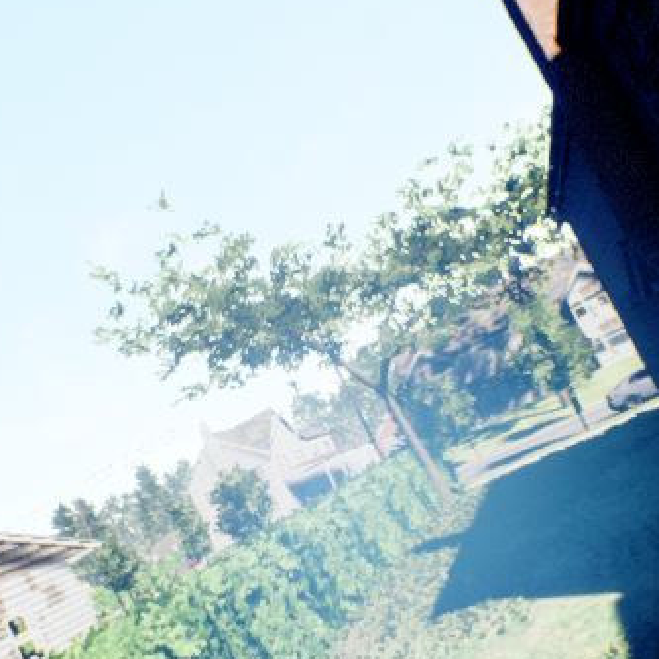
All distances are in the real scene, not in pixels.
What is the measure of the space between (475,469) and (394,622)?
29.2 meters

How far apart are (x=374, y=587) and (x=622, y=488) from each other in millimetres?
5652

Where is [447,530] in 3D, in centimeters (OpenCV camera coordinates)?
(330, 571, 1715)

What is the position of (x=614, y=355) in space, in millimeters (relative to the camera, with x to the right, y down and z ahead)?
(23923, 2802, 55553)

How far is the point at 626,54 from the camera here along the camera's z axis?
30.8 feet

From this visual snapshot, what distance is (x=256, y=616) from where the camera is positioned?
30.4ft

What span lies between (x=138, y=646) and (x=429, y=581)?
6.44m

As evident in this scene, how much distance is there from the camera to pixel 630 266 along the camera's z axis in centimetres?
1081

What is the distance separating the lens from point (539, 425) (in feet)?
147

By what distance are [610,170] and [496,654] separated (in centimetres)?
693

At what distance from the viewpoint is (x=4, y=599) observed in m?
16.0

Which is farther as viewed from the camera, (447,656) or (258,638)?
(258,638)

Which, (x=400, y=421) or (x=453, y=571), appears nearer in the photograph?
(x=453, y=571)

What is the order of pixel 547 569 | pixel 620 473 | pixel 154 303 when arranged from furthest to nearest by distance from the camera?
pixel 154 303
pixel 620 473
pixel 547 569

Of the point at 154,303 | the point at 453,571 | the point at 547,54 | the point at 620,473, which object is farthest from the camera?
the point at 154,303

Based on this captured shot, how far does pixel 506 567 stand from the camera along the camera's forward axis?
10.7 meters

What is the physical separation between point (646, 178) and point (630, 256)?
131 centimetres

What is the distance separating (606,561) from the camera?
8.71m

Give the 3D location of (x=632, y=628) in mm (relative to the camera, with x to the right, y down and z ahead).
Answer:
(3118, 3106, 6238)

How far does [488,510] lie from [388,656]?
935cm

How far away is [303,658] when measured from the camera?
375 inches

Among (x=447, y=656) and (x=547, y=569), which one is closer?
(x=447, y=656)

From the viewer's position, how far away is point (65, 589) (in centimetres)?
1797
